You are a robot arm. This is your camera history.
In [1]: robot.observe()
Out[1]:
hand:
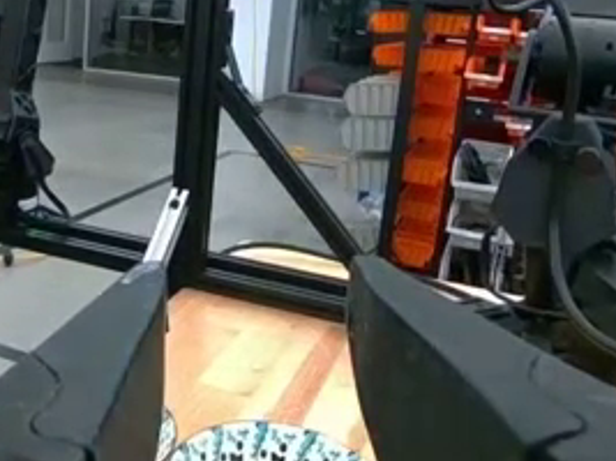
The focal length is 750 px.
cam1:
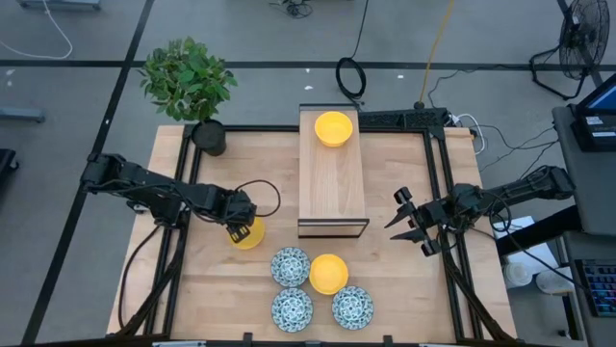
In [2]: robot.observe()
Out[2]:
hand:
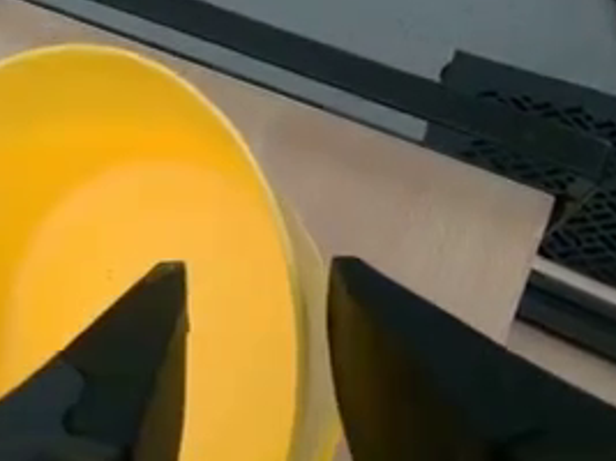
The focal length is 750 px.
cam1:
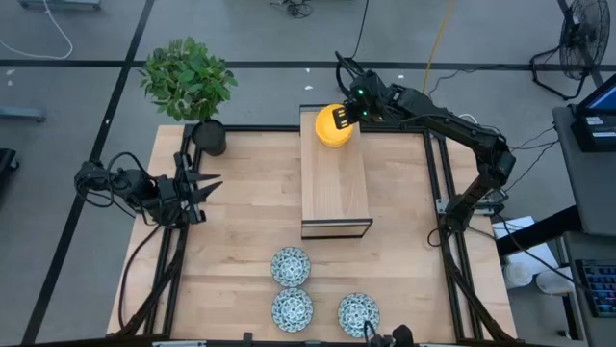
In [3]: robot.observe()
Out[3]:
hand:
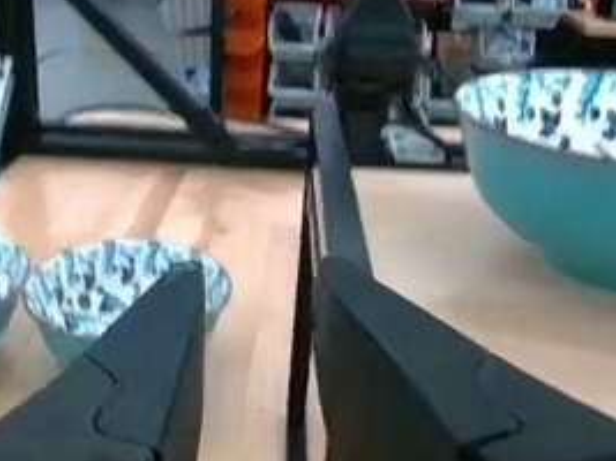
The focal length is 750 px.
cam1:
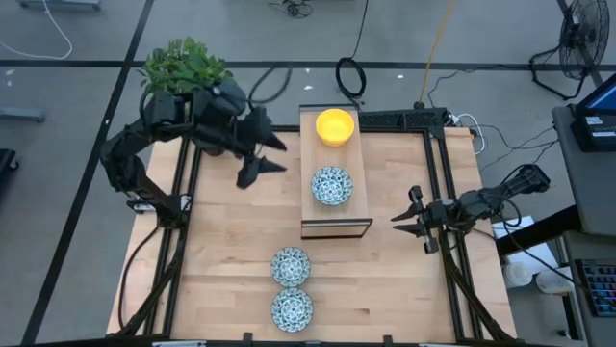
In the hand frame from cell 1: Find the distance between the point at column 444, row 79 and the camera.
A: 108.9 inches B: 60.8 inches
A: 108.9 inches
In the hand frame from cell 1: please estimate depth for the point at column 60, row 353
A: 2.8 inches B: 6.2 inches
A: 2.8 inches
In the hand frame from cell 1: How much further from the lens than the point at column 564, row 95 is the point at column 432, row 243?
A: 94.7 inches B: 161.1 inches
A: 94.7 inches
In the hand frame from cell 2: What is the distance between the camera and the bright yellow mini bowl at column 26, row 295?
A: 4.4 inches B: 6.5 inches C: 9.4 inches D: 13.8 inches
B: 6.5 inches
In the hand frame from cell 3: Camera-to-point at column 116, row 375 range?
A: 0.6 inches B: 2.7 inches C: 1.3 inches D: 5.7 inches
B: 2.7 inches
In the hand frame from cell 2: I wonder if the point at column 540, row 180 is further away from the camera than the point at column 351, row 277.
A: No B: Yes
B: Yes
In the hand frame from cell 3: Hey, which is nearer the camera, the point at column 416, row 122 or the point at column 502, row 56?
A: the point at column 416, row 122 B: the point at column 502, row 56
A: the point at column 416, row 122
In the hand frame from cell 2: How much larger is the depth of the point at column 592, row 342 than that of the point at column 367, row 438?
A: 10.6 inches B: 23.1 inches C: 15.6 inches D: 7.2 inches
A: 10.6 inches
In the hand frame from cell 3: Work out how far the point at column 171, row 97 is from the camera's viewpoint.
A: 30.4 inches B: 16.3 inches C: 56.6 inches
A: 30.4 inches
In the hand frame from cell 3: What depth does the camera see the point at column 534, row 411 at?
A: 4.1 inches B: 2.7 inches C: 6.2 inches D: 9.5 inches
B: 2.7 inches
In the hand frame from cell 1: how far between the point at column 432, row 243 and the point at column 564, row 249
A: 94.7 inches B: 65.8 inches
A: 94.7 inches
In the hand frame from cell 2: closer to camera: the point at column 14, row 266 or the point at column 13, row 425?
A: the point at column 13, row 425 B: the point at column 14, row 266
A: the point at column 13, row 425
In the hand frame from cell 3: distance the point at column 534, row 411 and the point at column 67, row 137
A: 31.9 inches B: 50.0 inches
A: 31.9 inches
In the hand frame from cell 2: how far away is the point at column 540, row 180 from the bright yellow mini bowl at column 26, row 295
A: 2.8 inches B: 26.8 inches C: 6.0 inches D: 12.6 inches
C: 6.0 inches
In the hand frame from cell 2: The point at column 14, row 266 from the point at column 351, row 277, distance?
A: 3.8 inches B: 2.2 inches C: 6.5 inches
A: 3.8 inches
